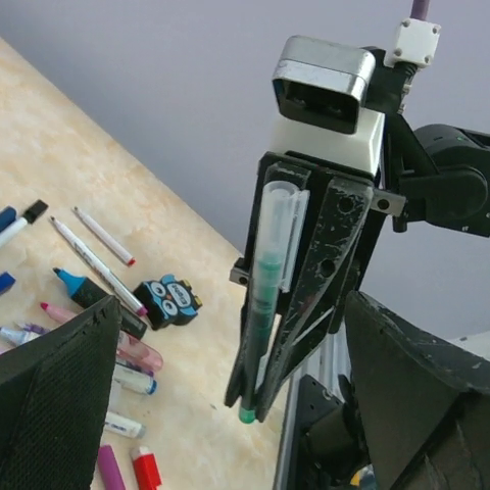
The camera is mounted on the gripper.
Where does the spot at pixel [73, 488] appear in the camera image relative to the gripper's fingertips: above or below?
below

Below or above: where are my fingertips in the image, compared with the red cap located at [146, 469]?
above

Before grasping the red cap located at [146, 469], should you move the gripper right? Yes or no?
no

